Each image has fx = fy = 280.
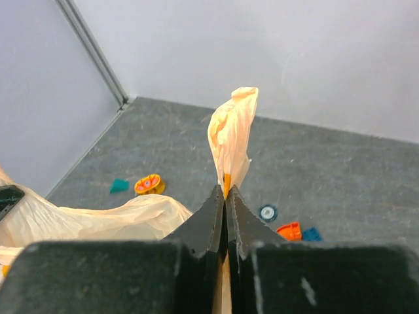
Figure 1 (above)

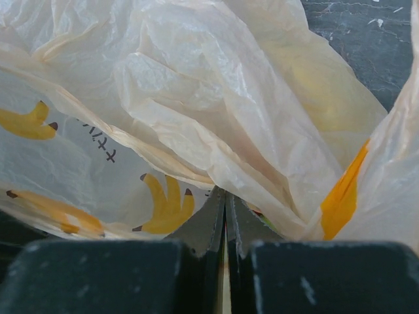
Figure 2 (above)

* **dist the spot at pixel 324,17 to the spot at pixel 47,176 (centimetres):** 28
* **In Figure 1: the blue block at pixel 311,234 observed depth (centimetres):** 52
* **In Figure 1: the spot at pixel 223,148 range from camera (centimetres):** 12
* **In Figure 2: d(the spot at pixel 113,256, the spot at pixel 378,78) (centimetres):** 26
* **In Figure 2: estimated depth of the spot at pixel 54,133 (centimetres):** 24
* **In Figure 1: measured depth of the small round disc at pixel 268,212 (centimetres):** 58
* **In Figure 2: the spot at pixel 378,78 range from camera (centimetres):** 23
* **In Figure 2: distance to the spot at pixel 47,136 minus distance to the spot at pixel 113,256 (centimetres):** 20
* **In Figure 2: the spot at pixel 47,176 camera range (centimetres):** 23
